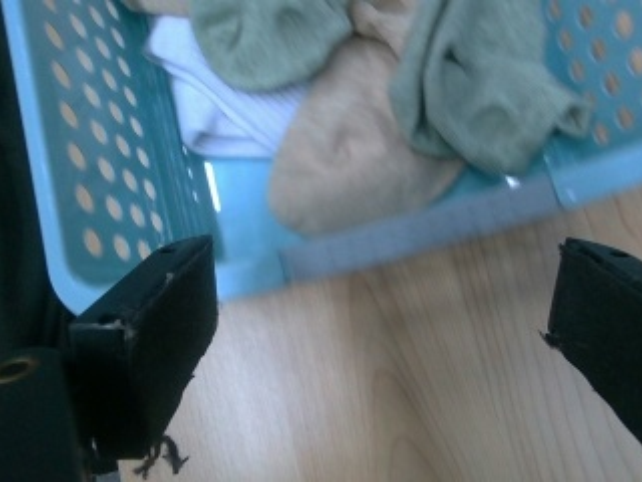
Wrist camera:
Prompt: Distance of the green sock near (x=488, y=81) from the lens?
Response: 172 mm

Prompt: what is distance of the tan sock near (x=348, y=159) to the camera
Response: 178 mm

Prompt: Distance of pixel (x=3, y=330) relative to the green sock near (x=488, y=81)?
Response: 276 mm

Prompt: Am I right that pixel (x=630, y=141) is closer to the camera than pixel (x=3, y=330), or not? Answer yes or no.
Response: yes

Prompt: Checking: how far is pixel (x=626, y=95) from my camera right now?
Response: 160 mm

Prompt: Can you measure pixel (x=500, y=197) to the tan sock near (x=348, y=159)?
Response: 73 mm

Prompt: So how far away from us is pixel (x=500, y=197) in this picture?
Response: 120 mm

